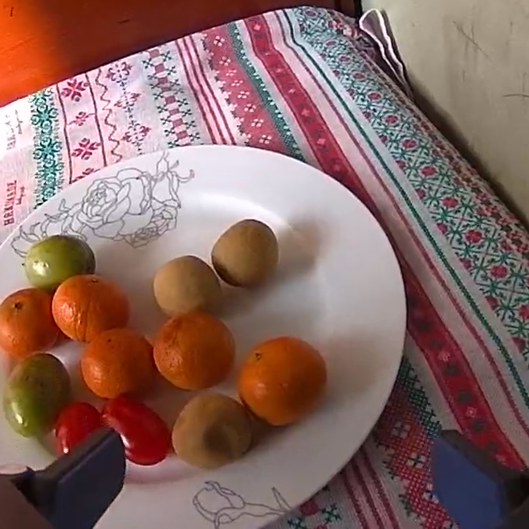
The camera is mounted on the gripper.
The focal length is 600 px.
In this picture, how far from the camera is the orange fruit located at (283, 372) (inches)?
8.1 in
In this picture, how far from the camera is the red tomato located at (145, 433) (inches)?
8.4 in
In this picture, how far from the camera is the white plate (inches)?
9.8 in
